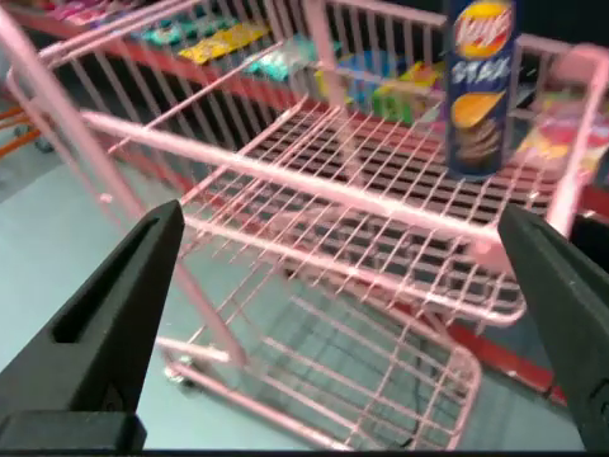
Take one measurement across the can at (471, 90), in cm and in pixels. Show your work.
Real span ≈ 5.8 cm
Opposite edges: (447, 90), (510, 90)
Apparent span = 510 - 447 = 63 px
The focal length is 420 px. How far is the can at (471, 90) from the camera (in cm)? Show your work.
Depth = focal length · real span / apparent span = 420 · 5.8 / 63 = 38.7 cm
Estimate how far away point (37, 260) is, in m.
1.30
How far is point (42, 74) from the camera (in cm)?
32.9
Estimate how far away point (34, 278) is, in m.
1.25
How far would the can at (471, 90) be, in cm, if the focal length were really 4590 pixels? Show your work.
Depth = focal length · real span / apparent span = 4590 · 5.8 / 63 = 422.6 cm
